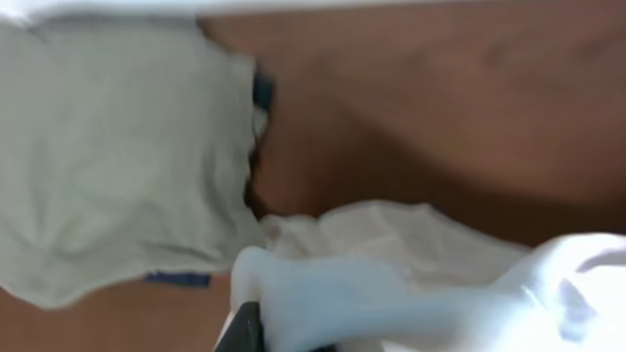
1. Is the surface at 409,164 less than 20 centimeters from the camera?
No.
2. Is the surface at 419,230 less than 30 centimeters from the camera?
No.
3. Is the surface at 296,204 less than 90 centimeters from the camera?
Yes.
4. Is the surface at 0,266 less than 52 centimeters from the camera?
Yes.
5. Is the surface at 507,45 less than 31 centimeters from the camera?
No.
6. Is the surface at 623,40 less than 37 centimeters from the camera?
No.
